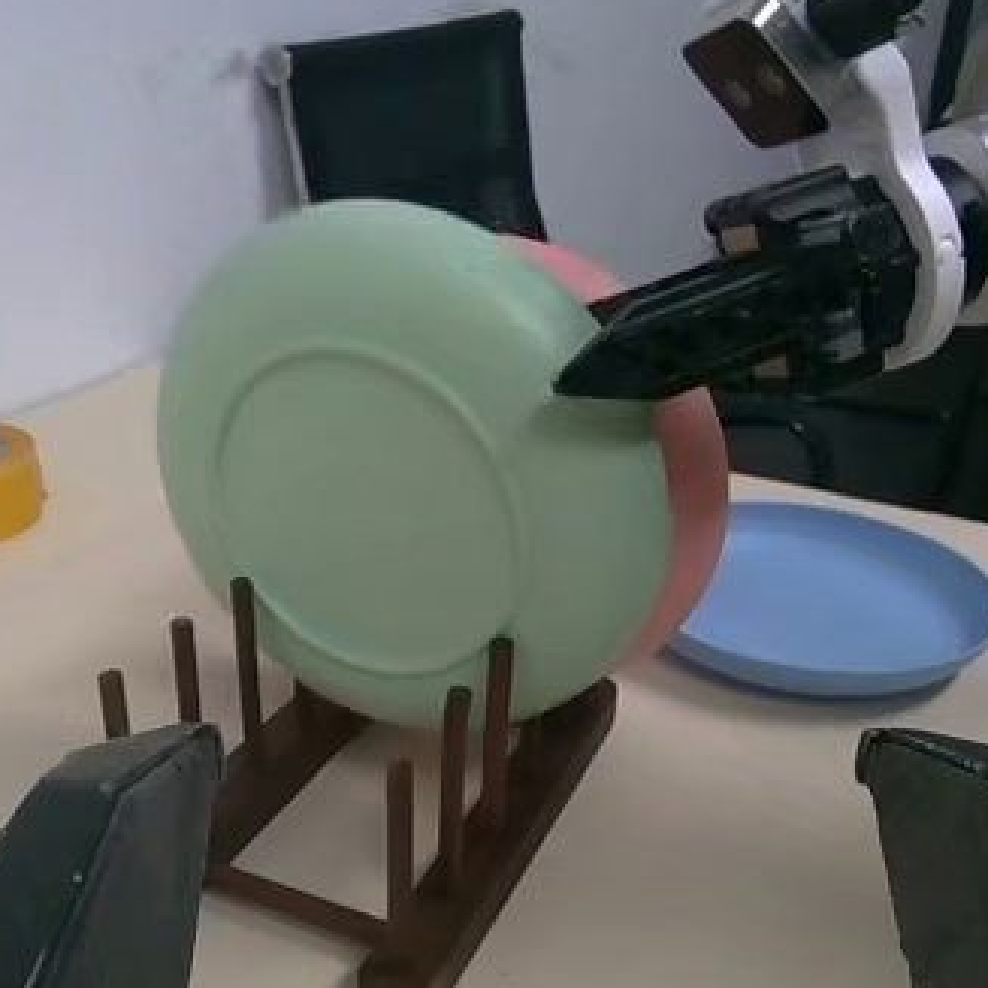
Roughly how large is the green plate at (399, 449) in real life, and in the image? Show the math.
Real size ≈ 17.2 cm
Opposite edges: (265, 231), (554, 702)
Size in pixels = √((554 - 265)² + (702 - 231)²) = 553 px
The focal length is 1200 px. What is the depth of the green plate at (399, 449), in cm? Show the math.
Distance = focal length · real size / size in pixels = 1200 · 17.2 / 553 = 37.3 cm
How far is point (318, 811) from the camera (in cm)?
43.9
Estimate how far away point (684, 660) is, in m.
0.55
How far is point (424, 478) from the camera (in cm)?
36.1
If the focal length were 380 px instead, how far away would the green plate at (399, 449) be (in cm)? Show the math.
Distance = focal length · real size / size in pixels = 380 · 17.2 / 553 = 11.8 cm
